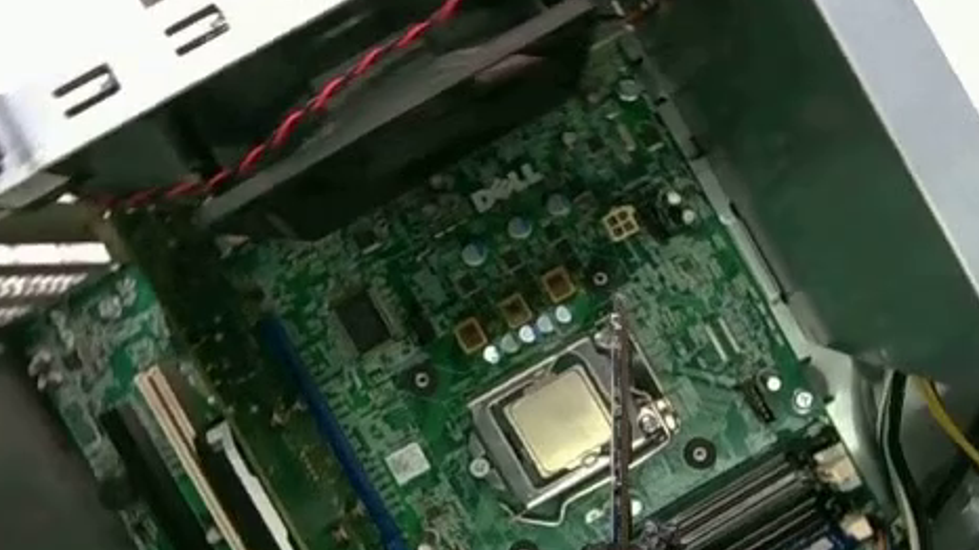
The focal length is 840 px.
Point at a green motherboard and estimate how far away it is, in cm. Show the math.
Location: (404, 372)
Endpoints: (138, 541), (772, 312)
Apparent size = √((772 - 138)² + (541 - 312)²) = 674 px
Actual size ≈ 24.6 cm
Depth = focal length · actual size / apparent size = 840 · 24.6 / 674 = 30.7 cm
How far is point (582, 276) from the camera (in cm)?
30.8
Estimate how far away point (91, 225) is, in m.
0.231
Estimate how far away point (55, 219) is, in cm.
21.1
